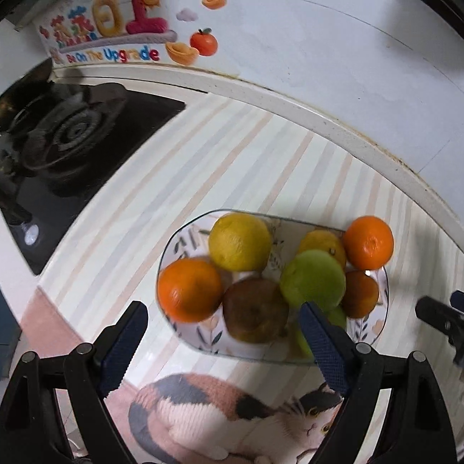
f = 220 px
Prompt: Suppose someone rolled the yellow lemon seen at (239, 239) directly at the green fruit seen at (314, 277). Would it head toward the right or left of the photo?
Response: Right

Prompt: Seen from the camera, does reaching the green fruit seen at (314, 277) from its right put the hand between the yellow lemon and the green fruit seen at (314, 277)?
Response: No

